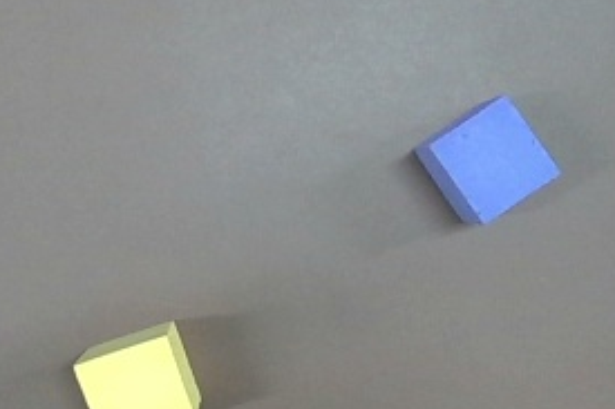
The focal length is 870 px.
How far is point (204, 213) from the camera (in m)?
0.599
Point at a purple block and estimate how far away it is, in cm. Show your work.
Pixel: (484, 162)
Edges: (443, 191), (531, 132)
Apparent span = sqrt((531 - 443)**2 + (191 - 132)**2) = 106 px
Physical span ~ 6.5 cm
Depth = focal length * physical span / apparent span = 870 * 6.5 / 106 = 53.3 cm
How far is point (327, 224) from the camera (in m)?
0.600
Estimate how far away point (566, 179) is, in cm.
59.8
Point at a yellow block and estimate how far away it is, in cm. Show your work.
Pixel: (137, 381)
Edges: (87, 403), (191, 368)
Apparent span = sqrt((191 - 87)**2 + (403 - 368)**2) = 110 px
Physical span ~ 6.9 cm
Depth = focal length * physical span / apparent span = 870 * 6.9 / 110 = 54.6 cm
